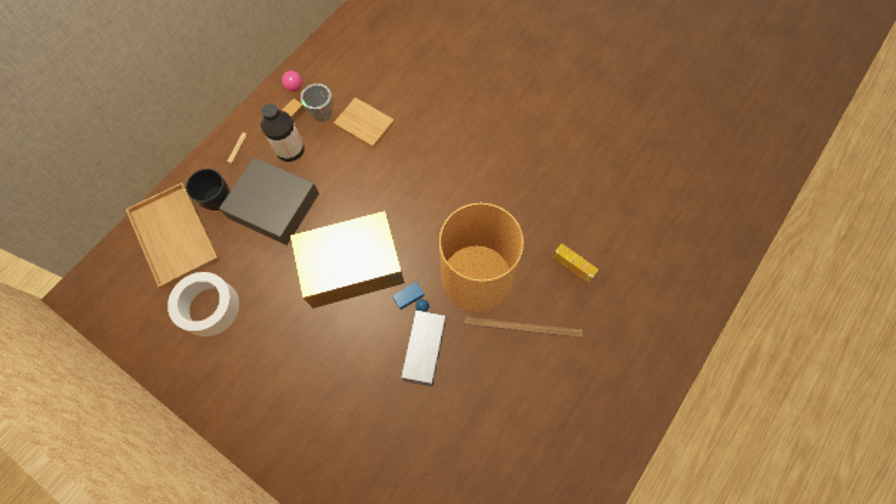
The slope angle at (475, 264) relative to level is 0°.
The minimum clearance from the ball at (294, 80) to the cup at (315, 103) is 4 cm.
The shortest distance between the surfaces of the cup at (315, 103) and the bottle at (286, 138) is 5 cm.
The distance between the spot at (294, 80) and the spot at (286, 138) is 17 cm.
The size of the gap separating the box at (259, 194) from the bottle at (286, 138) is 3 cm.
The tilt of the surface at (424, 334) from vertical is 90°.
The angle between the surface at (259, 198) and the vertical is 90°.
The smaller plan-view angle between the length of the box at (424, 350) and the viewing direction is 13°.
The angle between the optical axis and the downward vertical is 21°.
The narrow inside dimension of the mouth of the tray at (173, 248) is 11 cm.
